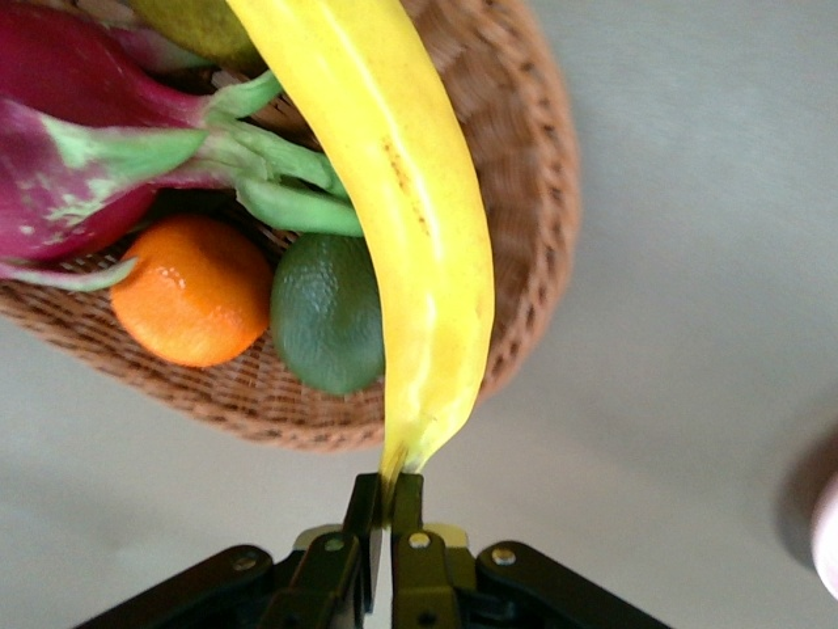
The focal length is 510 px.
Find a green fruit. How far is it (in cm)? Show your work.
Location: (324, 298)
Opposite edges: (320, 234), (331, 392)
Size in the image = sqrt((331 - 320)**2 + (392 - 234)**2) = 158 px
Real size ~ 7.1 cm
Distance from the camera = focal length * real size / size in the image = 510 * 7.1 / 158 = 22.9 cm
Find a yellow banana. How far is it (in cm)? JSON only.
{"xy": [350, 59], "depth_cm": 12.1}
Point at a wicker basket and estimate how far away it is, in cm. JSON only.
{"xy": [490, 51], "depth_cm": 17.8}
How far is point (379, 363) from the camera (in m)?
0.232
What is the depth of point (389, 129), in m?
0.126
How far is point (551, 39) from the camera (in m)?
0.229
